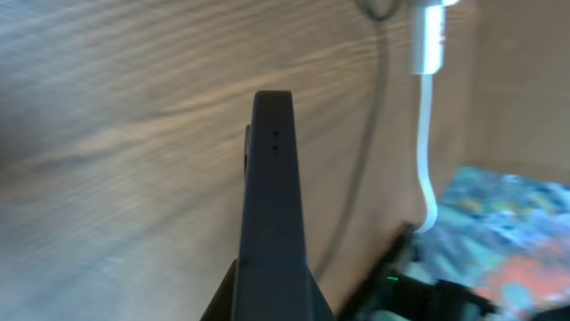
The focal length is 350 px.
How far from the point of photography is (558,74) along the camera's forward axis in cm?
76.8

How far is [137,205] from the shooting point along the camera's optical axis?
0.761ft

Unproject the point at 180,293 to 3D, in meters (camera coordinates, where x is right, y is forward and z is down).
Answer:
(-0.083, 0.275, 0.105)

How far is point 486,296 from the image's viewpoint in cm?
111.8

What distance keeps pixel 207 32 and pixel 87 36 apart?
83 mm

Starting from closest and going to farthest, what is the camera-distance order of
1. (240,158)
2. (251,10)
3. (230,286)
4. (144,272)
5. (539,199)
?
(230,286) → (144,272) → (251,10) → (240,158) → (539,199)

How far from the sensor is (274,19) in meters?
0.296

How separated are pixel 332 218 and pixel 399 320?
0.256 metres

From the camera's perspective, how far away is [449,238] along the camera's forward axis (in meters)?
1.112

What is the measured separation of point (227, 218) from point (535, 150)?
0.864 m

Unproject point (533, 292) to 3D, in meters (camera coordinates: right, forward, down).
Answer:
(0.717, 1.028, 0.381)

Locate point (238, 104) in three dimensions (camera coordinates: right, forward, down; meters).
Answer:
(-0.038, 0.284, -0.046)

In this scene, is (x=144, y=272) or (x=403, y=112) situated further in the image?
(x=403, y=112)

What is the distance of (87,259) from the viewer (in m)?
0.212

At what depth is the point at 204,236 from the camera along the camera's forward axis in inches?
11.16

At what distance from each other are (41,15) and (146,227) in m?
0.140

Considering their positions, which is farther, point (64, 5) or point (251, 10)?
point (251, 10)

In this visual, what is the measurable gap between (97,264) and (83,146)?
0.076 m

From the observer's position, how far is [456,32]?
700 mm

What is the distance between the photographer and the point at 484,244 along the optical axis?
1055 mm

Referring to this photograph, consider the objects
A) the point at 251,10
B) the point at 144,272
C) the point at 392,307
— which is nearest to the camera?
the point at 144,272

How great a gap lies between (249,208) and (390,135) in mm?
492

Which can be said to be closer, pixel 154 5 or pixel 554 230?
pixel 154 5
